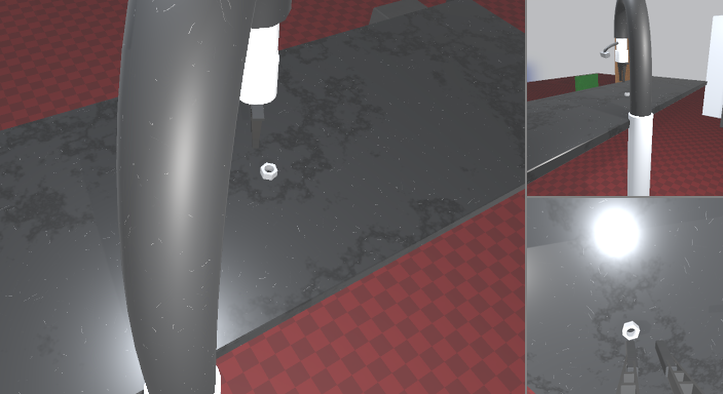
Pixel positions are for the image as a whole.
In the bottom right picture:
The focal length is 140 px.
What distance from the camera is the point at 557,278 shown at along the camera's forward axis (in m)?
0.204

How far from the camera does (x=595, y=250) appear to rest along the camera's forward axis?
0.195 m

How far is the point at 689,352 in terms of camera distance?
0.884ft

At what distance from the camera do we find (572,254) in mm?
195

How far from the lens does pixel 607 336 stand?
0.799 ft

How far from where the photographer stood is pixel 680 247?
0.202 metres

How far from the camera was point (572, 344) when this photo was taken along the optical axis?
0.800 feet

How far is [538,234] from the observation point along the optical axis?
18.3cm
